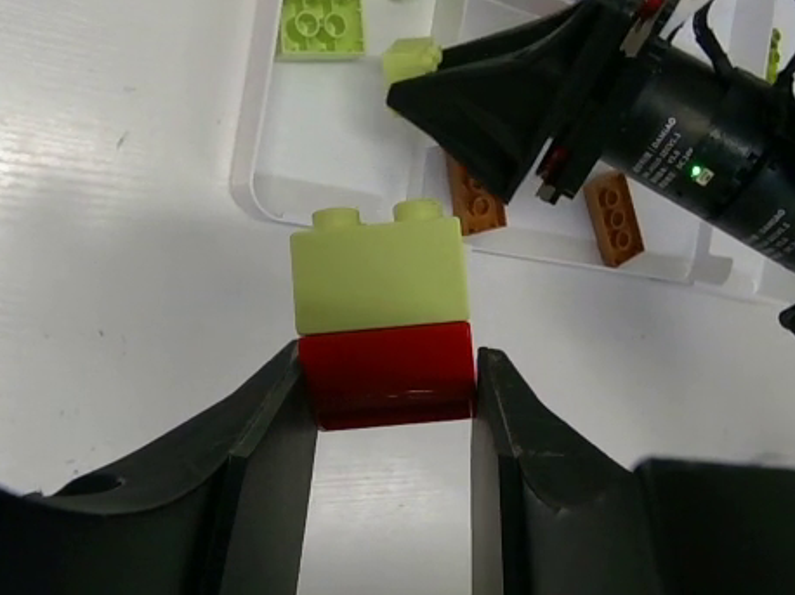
If you slide a card upward over the picture from the bottom, which of the yellow-green lego at x=379, y=276 or the red lego at x=401, y=373 disappears sooner? the red lego
In a y-up frame laid over the photo, is the y component of the offset vector from the red lego at x=401, y=373 toward the yellow-green lego at x=379, y=276 positive or negative? positive
